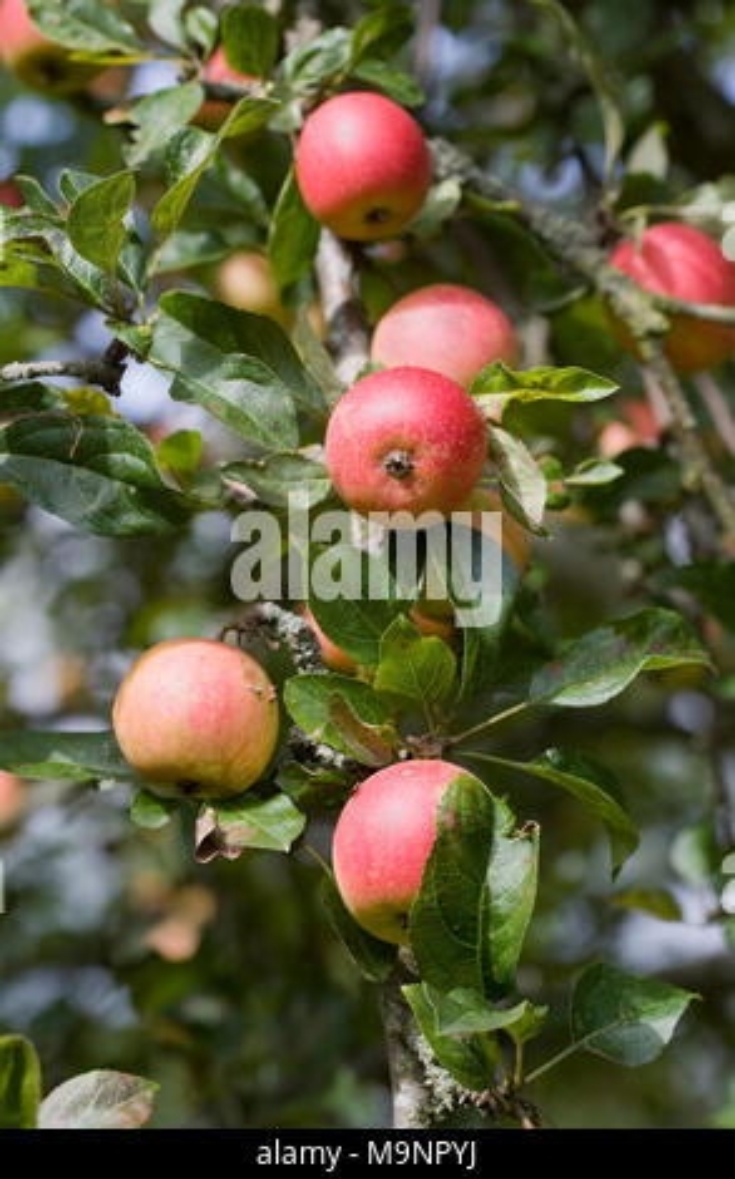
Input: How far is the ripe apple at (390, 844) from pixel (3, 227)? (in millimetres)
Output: That's roughly 289 mm.
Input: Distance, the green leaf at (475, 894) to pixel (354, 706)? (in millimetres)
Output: I'd say 105 mm.
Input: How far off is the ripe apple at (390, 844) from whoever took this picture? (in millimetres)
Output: Close to 780 mm.
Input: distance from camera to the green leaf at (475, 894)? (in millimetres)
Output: 776 mm from the camera.
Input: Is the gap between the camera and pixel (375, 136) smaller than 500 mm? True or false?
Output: False
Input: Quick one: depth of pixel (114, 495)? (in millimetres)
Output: It's about 868 mm away.
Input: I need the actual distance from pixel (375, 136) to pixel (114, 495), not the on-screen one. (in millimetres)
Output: Estimated: 206 mm.
